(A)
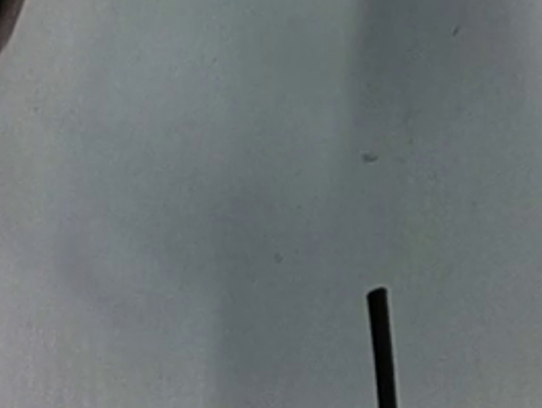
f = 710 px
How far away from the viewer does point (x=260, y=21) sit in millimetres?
It's 167 millimeters away.
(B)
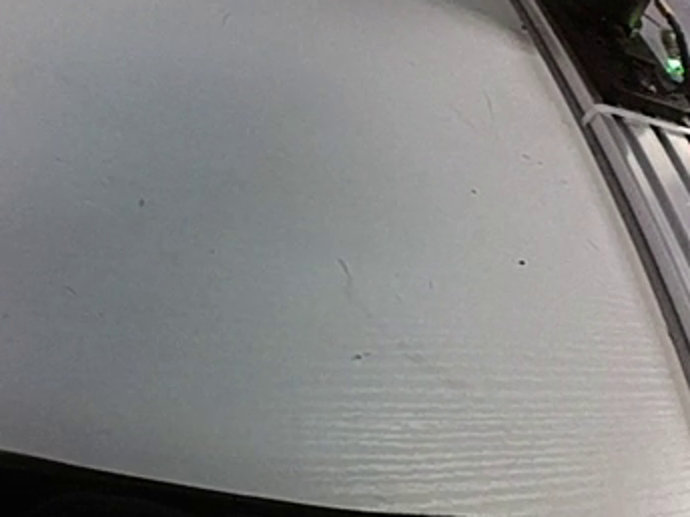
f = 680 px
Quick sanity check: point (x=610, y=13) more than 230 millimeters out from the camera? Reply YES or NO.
YES.
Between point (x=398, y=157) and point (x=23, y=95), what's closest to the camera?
Should be point (x=23, y=95).
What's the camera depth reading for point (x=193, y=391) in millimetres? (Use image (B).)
Close to 189 millimeters.
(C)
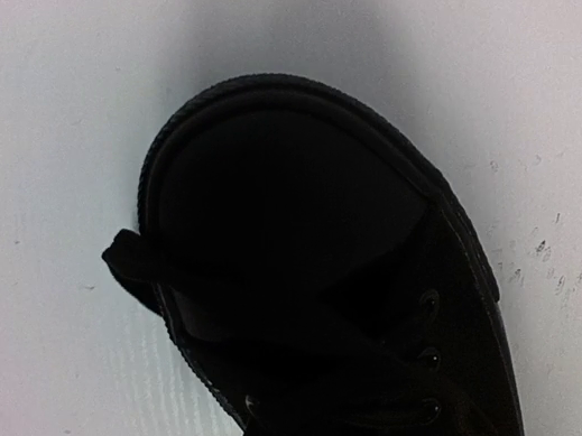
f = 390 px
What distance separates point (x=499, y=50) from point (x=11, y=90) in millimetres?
191 millimeters
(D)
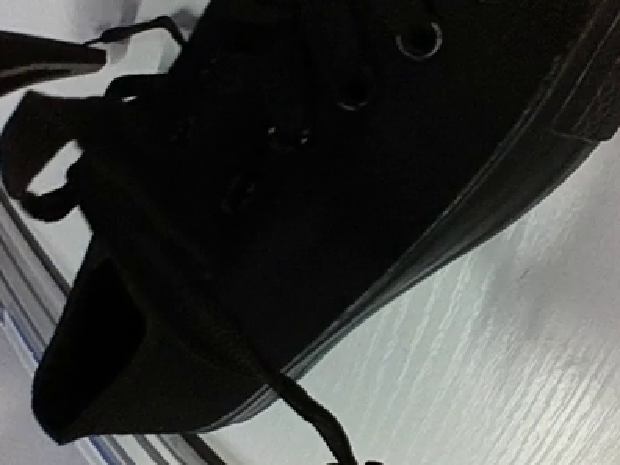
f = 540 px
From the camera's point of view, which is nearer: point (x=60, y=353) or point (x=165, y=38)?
The nearer one is point (x=60, y=353).
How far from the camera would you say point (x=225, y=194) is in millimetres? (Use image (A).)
Around 166 millimeters.
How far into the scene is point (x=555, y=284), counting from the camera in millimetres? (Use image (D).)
Close to 117 millimeters.
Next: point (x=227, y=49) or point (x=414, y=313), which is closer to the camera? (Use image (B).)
Point (x=414, y=313).
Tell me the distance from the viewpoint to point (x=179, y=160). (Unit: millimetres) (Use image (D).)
About 118 millimeters from the camera.
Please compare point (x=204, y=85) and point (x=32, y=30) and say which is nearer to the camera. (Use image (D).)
I'd say point (x=204, y=85).
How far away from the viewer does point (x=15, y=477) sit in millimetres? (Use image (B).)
It's about 121 millimeters away.
